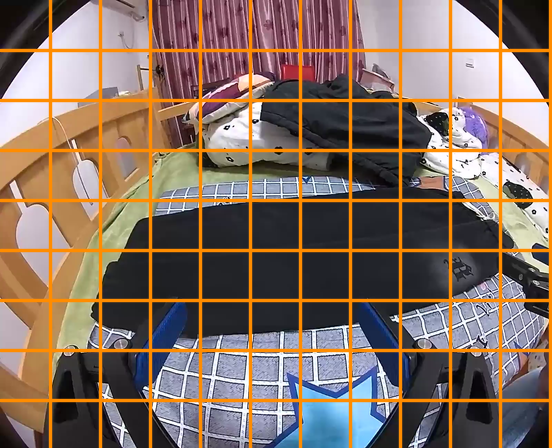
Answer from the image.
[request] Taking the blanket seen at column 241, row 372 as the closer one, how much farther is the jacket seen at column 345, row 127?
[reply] 0.258 metres.
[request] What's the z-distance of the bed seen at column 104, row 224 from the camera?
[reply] 0.475 metres.
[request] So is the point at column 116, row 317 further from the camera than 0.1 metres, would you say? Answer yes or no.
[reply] Yes.
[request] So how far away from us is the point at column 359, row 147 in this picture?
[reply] 0.495 metres.
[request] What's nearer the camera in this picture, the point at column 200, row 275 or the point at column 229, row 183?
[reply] The point at column 200, row 275.
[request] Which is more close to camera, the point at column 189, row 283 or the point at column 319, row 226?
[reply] The point at column 189, row 283.
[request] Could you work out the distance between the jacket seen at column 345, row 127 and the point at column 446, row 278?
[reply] 0.432 metres.
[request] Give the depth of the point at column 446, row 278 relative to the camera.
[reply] 0.272 metres.
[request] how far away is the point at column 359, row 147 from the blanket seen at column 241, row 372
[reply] 0.559 metres.
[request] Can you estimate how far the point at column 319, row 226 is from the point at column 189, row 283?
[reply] 0.264 metres.
